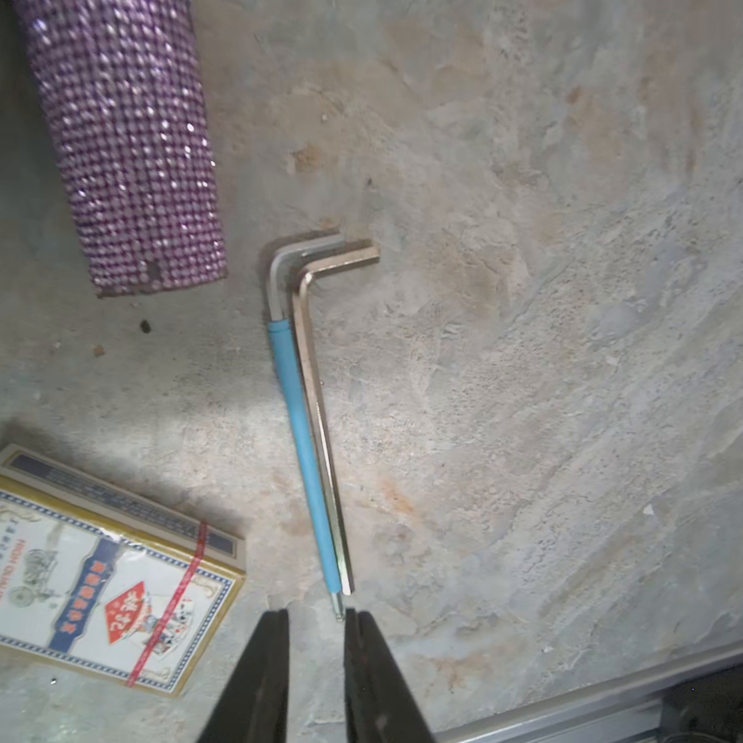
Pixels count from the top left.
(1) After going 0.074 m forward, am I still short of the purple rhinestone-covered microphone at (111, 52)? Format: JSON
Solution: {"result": false}
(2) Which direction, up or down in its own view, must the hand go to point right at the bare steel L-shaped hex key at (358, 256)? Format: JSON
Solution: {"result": "up"}
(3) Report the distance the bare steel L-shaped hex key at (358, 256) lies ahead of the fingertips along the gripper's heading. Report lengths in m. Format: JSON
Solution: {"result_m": 0.078}
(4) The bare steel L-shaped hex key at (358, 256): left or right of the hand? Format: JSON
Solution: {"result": "right"}
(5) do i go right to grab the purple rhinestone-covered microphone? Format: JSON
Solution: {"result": false}
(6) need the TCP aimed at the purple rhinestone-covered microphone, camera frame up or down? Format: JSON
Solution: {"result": "up"}
